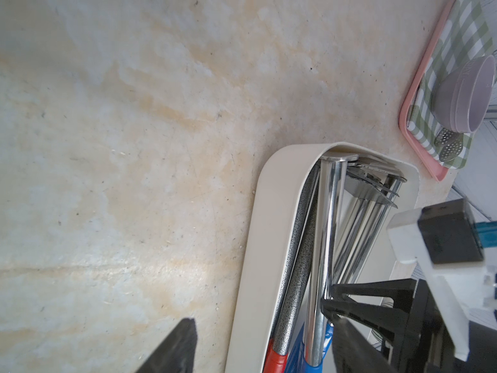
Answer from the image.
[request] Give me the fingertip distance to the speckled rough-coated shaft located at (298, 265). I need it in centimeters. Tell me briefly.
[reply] Something like 13.0 cm.
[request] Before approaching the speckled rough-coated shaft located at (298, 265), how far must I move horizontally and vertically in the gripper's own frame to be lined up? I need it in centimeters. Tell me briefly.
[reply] Shift 4.3 cm to the right and 6.6 cm down.
